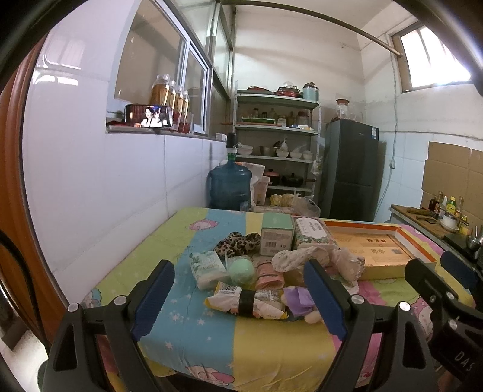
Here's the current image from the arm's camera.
true distance the green ball near 241,271 to the tissue pack near 208,267 ... 5.8cm.
the green ball near 241,271 camera depth ... 27.1cm.
the shelf rack near 276,140 depth (from camera) ... 220.6cm.
measured depth of the mint carton near 277,235 ... 36.1cm.
distance camera to the leopard scrunchie near 237,241 ... 38.6cm.
farthest of the snack packet near 246,303 and the pink pack near 269,274 ... The pink pack.
